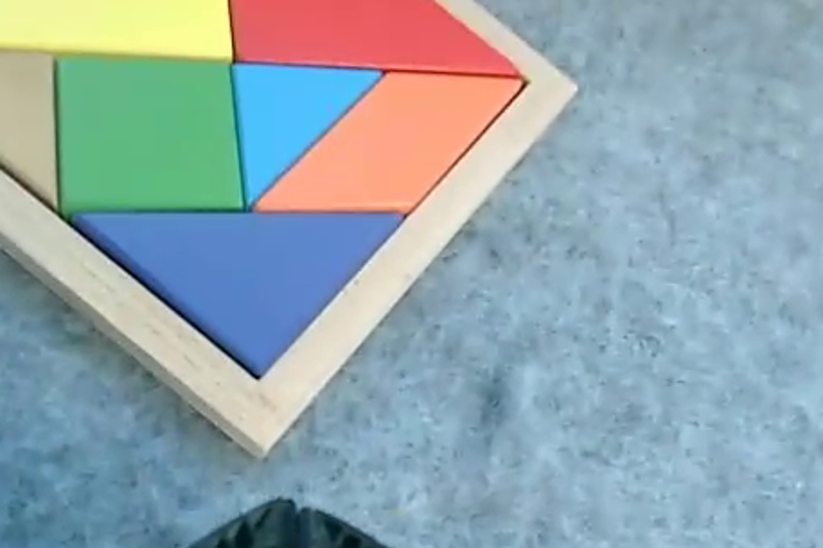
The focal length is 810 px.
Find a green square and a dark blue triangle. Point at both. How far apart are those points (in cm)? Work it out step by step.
Green square: pixel (144, 130), depth: about 16.5 cm
Dark blue triangle: pixel (245, 272), depth: about 16.1 cm
Offset across the image: about 3.6 cm
Depth offset = 16.5 - 16.1 = 0.4 cm
Straight-line distance = sqrt(offset across the image^2 + depth offset^2) = sqrt(3.6^2 + 0.4^2) = 3.6 cm
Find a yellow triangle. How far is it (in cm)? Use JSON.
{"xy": [83, 2], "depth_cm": 17.2}
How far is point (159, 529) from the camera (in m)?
0.151
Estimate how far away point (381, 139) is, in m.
0.178
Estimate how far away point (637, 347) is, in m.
0.188
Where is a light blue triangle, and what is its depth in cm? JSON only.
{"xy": [288, 112], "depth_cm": 17.4}
